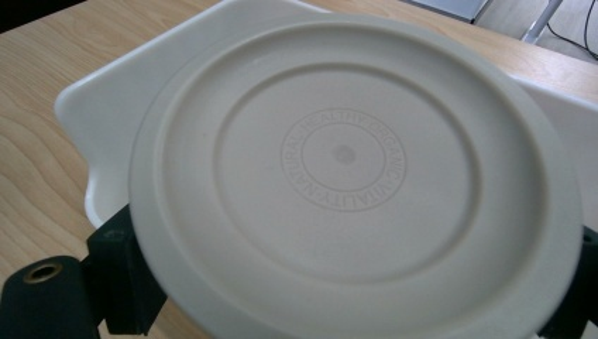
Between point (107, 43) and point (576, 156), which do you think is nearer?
point (576, 156)

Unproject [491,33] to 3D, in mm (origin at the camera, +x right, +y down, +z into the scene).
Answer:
(202, -142, 319)

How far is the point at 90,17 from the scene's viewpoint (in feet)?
1.086

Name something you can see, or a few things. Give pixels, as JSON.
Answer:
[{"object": "round cream plate", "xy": [346, 157]}]

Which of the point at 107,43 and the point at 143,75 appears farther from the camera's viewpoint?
the point at 107,43

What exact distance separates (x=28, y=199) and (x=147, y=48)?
0.454 feet

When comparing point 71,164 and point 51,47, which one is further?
point 51,47

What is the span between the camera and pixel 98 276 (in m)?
0.065

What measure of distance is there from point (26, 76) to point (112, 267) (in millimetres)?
305

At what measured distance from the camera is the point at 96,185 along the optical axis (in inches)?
5.48

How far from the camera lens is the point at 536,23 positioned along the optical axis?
55.26 inches

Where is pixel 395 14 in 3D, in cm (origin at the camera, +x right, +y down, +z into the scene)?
(10.8, -17.1, 33.8)

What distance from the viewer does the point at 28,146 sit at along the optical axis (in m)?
0.222

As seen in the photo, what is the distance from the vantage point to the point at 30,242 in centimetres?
17.8

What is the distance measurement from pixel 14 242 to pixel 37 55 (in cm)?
20.3

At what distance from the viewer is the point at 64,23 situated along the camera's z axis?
12.70 inches

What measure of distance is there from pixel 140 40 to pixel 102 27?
5.2 cm

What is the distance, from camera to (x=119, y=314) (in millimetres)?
67
